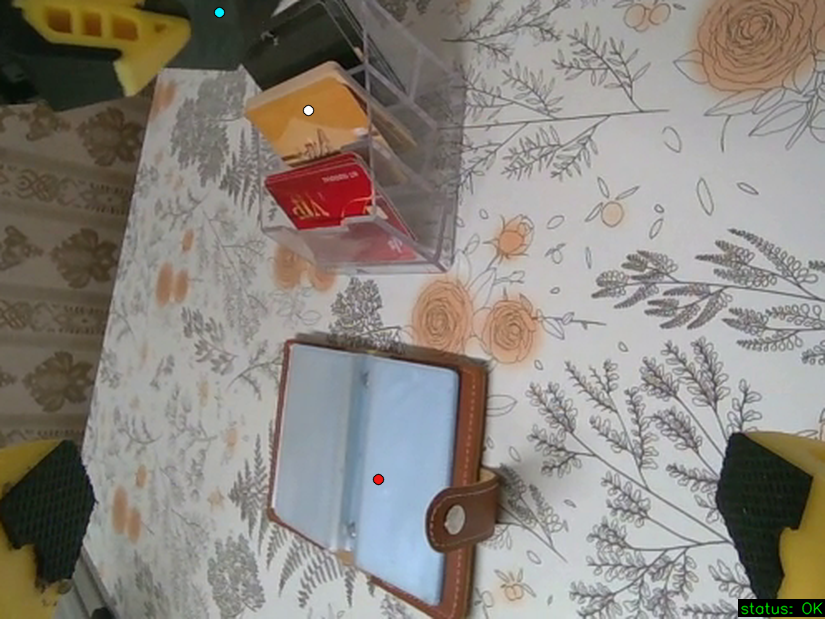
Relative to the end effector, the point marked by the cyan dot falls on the left.
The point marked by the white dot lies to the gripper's left.
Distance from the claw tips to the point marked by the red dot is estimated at 222mm.
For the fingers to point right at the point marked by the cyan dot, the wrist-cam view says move up.
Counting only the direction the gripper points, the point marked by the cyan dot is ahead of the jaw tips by 215mm.
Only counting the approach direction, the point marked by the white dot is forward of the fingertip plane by 235mm.
